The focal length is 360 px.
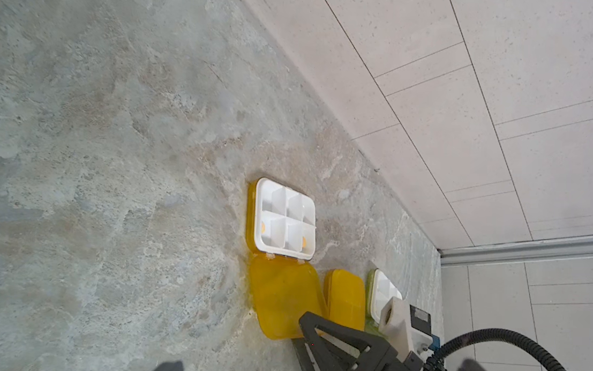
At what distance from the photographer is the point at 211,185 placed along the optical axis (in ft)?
1.020

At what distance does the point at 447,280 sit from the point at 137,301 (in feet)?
2.512

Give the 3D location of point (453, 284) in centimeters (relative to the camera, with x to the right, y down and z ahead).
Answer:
(37.0, 21.7, 82.7)

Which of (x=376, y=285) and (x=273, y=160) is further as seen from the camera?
(x=376, y=285)

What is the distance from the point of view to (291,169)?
1.335 feet

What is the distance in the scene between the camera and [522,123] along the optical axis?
1.601 feet

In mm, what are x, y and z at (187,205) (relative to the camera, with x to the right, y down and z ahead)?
(-84, 14, 288)

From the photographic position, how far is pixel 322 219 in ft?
1.443

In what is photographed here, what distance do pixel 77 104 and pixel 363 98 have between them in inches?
14.30

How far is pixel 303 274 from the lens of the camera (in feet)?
1.252

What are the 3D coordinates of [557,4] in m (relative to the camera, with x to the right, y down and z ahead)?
(0.272, -0.176, 0.349)

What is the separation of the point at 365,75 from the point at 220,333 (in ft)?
1.111

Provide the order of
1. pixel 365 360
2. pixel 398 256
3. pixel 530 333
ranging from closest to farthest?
pixel 365 360 → pixel 398 256 → pixel 530 333

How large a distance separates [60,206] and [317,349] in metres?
0.230

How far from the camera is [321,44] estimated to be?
1.456 ft

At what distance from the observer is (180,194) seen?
286 mm

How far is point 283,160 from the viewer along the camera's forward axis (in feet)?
1.306

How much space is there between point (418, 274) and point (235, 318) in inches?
18.34

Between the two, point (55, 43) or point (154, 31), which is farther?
point (154, 31)

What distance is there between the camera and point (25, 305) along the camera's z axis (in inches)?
7.84

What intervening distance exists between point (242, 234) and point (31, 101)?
178 millimetres

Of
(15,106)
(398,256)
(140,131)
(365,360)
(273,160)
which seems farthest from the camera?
(398,256)

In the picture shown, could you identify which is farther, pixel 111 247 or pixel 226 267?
pixel 226 267
